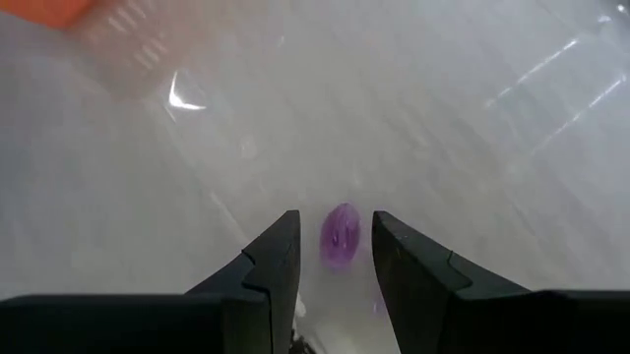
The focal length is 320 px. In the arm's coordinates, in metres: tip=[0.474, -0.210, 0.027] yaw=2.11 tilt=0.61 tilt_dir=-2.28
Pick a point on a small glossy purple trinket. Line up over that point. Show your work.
Small glossy purple trinket: pixel (341, 236)
Where the gripper would land: (350, 233)
Gap right in the picture: about -0.003 m
Gap up in the picture: about -0.002 m
Picture right, in the arm's axes = (cos(yaw), sin(yaw)) = (cos(2.11), sin(2.11)) = (-0.513, 0.858)
Picture up, in the arm's axes = (-sin(yaw), cos(yaw)) = (-0.858, -0.513)
Move = gap right * picture right + gap up * picture up = -0.003 * (-0.513, 0.858) + (-0.002) * (-0.858, -0.513) = (0.003, -0.002) m
New position = tip + move = (0.474, -0.210) + (0.003, -0.002) = (0.477, -0.212) m
Distance to move = sqrt(0.003^2 + (-0.002)^2) = 0.004 m
Lined up before the move (within 0.02 m)? 0.004 < 0.02, so yes
